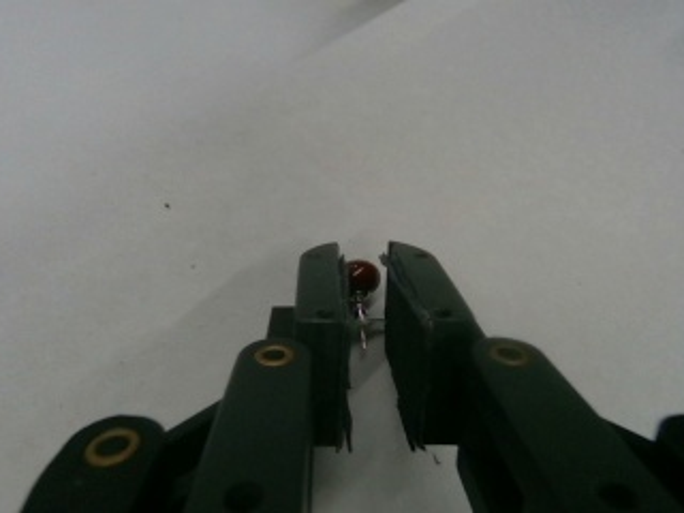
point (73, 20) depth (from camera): 0.148 meters.
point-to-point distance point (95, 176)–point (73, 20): 0.066 meters.
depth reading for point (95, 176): 0.122 meters.
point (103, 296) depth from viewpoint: 0.108 meters.
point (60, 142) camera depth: 0.126 meters.
